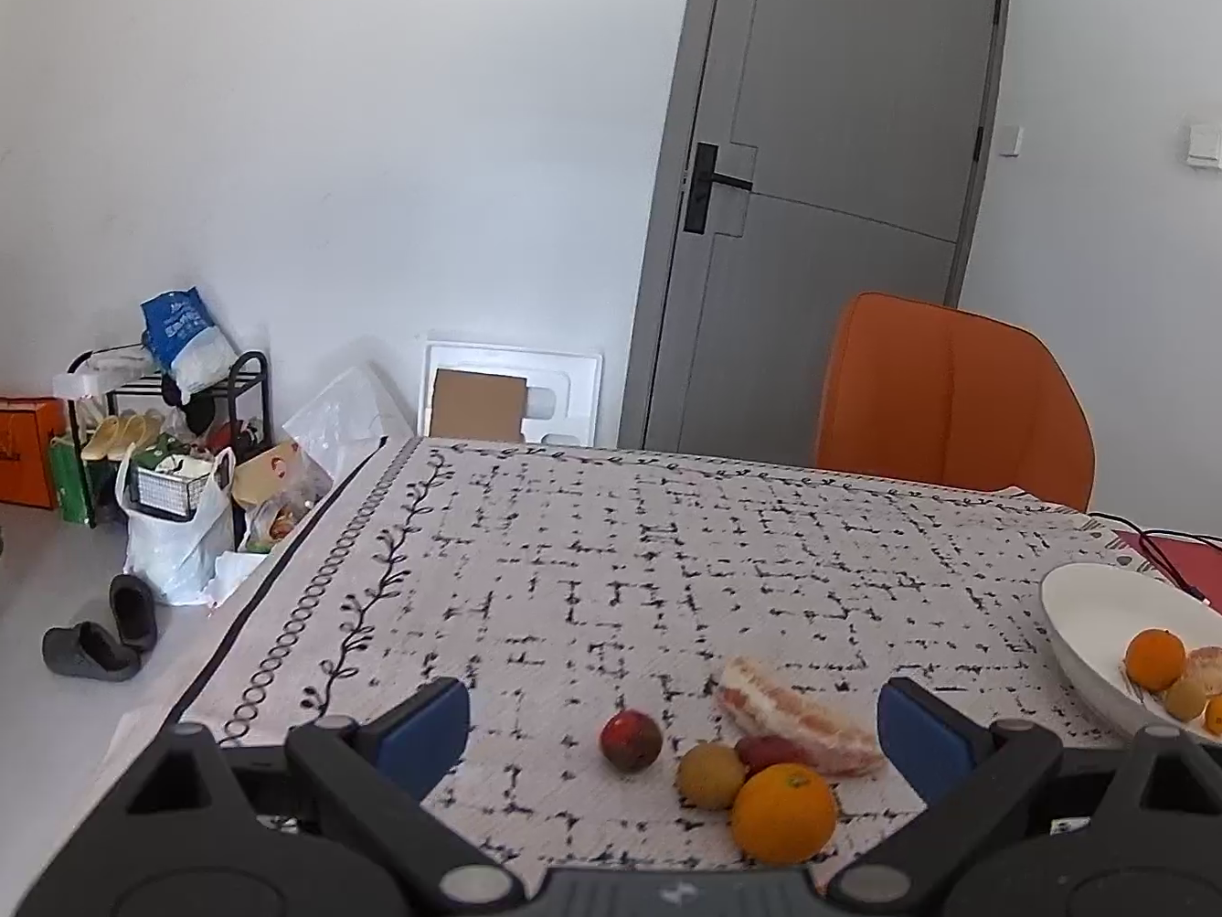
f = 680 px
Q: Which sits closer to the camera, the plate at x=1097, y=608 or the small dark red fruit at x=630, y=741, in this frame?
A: small dark red fruit
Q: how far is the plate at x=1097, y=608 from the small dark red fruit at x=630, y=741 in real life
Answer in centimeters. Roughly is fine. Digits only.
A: 35
